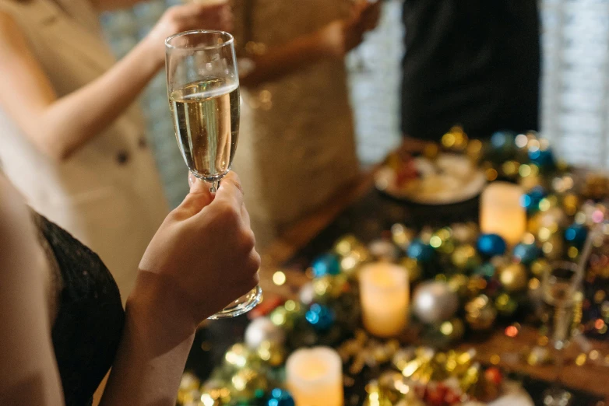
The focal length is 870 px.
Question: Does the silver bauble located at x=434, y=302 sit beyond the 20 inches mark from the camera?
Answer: yes

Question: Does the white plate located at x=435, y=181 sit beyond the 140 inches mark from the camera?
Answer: no

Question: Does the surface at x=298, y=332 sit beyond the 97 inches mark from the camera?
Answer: no

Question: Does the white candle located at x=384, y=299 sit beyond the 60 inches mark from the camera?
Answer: no

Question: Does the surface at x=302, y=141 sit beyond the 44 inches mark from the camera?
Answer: yes

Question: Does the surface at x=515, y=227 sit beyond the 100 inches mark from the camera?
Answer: no

